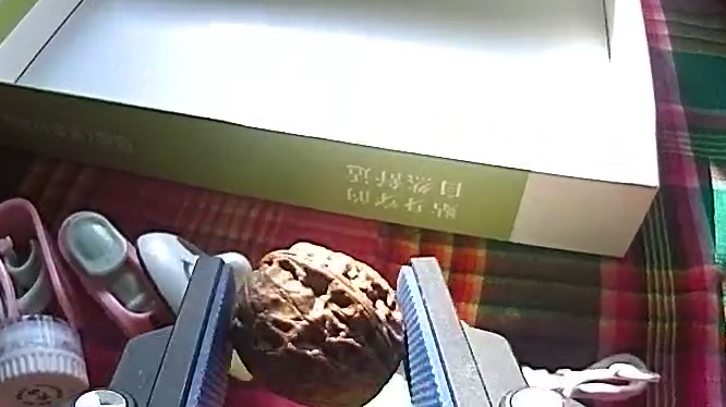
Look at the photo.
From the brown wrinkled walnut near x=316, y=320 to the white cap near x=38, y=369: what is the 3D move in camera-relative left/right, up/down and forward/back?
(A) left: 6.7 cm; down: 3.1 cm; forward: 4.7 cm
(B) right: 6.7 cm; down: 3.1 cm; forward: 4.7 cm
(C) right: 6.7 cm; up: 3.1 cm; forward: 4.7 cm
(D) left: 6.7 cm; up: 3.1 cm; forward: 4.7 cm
(A) left: 6.7 cm; down: 3.1 cm; forward: 4.7 cm
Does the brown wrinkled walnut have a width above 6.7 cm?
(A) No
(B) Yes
(A) No
